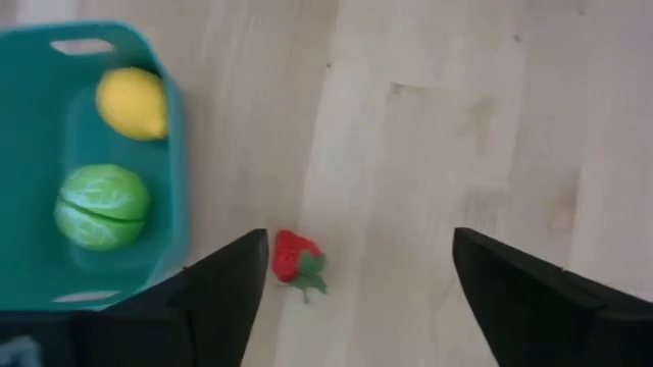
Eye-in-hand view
The camera sees point (250, 282) at a depth of 3 inches.
The image puts point (290, 245) at a depth of 8 inches.
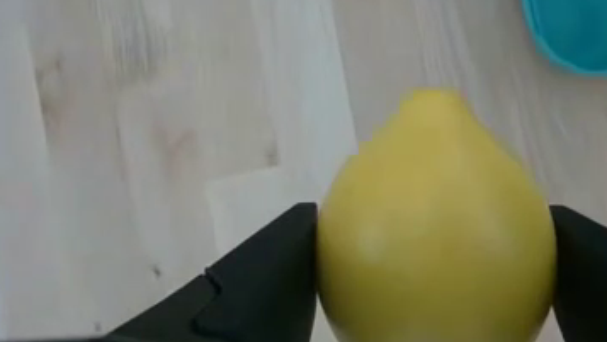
The camera sees point (454, 330) at a depth of 3 inches.
The image puts point (544, 58) at a depth of 11 inches.
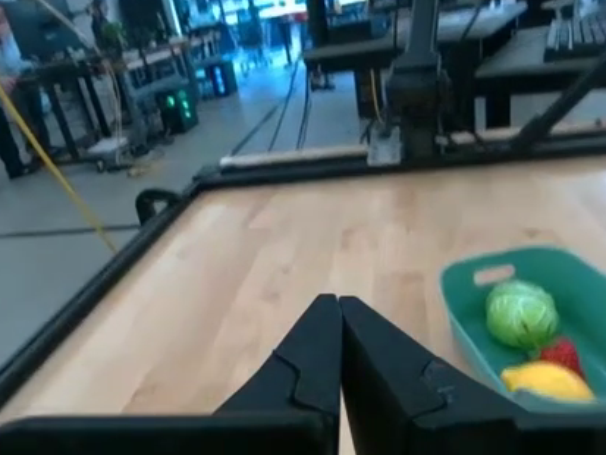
The camera sees point (47, 2) at a depth of 156 inches.
The image puts point (13, 75) at a depth of 154 inches.
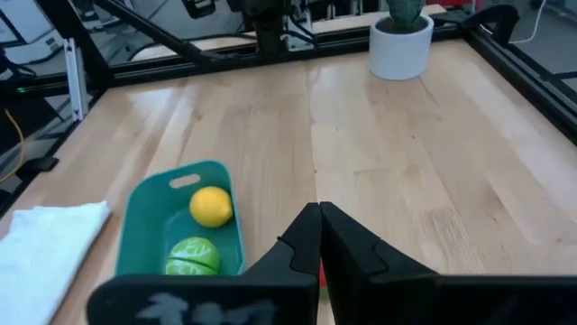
The camera sees point (423, 37) at a depth of 17 inches.
The image puts point (310, 78) at a depth of 20 inches.
